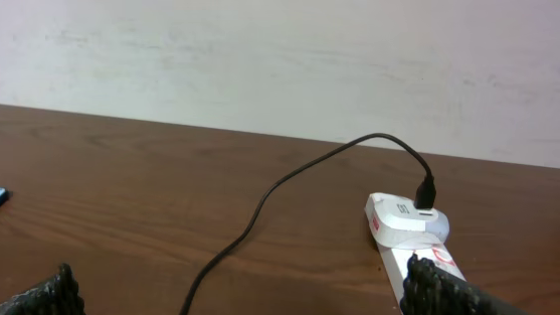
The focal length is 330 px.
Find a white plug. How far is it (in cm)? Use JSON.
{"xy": [406, 227], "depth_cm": 31.1}
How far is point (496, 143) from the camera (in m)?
0.567
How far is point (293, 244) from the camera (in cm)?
35.7
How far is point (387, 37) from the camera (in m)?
0.514
